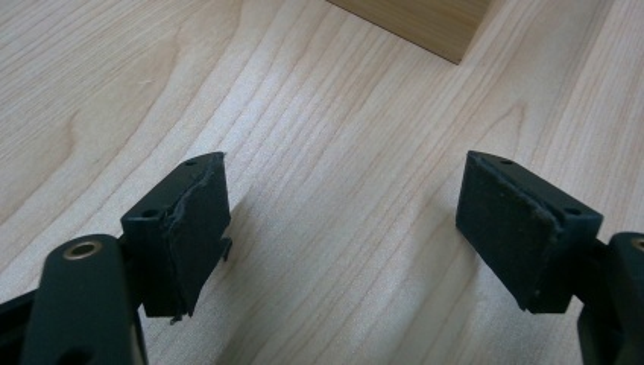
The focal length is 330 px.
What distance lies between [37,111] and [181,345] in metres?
0.10

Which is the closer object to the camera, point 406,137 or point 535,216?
point 535,216

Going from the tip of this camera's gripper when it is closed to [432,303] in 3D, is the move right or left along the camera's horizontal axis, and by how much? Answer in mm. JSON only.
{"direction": "right", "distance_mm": 21}

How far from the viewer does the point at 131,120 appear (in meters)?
0.12

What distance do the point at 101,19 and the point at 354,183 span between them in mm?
131

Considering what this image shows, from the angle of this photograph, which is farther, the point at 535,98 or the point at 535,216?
the point at 535,98

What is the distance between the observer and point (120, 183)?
107 millimetres

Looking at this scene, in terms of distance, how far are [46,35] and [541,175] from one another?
198 mm

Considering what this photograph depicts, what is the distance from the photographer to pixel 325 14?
5.59 inches

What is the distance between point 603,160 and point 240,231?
4.87 inches

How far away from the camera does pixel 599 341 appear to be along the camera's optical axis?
56 mm

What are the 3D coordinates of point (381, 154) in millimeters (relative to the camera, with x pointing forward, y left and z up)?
(112, -21, 9)

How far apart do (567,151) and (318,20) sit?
0.354 ft

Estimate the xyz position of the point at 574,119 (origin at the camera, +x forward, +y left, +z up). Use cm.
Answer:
(11.9, -9.3, 2.3)

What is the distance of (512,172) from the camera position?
0.254ft

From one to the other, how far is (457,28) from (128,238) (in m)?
0.12

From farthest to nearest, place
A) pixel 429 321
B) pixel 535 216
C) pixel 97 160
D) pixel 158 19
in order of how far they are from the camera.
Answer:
pixel 158 19
pixel 97 160
pixel 429 321
pixel 535 216

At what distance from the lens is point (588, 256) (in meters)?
0.06

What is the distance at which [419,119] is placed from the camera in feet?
0.39

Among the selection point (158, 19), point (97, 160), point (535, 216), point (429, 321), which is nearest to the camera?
point (535, 216)

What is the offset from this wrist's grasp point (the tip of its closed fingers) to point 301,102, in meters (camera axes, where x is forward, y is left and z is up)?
(0.009, 0.018, 0.036)

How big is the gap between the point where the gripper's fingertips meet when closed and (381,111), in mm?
35

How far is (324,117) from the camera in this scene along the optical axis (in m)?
0.12

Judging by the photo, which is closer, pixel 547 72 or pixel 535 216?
pixel 535 216

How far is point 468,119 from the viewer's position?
0.390 feet

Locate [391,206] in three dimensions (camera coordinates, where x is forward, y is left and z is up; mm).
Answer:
(104, -22, -8)

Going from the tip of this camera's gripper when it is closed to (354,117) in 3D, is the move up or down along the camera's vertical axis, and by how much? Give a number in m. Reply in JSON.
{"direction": "up", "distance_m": 0.030}
